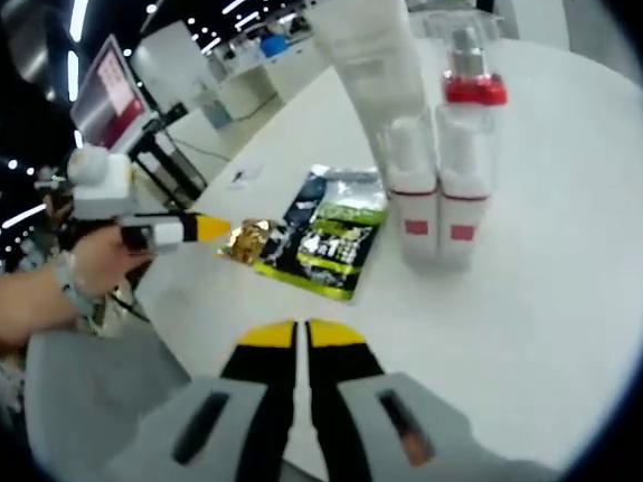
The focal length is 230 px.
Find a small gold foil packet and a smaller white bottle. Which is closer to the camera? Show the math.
Small gold foil packet: pixel (248, 239), depth: about 28.0 cm
Smaller white bottle: pixel (409, 134), depth: about 10.0 cm
Compare the depths: 10.0 < 28.0
Answer: smaller white bottle
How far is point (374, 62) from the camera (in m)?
0.104
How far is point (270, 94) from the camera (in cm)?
335.4
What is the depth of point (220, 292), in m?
0.246
